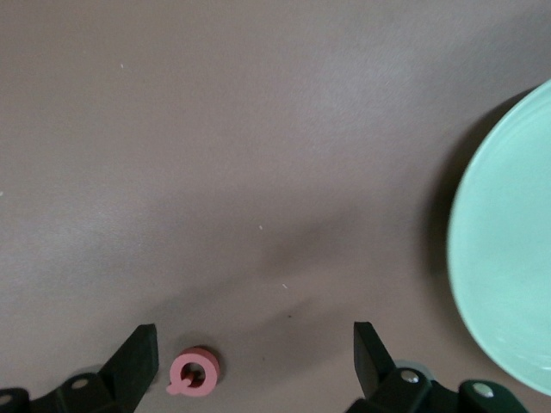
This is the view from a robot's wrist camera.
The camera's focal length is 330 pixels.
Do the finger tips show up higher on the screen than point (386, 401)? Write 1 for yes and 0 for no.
1

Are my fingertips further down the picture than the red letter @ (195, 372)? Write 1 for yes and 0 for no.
0

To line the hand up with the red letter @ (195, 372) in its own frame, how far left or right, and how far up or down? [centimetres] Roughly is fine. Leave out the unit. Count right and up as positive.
(-5, -6)

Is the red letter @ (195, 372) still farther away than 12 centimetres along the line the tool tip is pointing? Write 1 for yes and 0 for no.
0

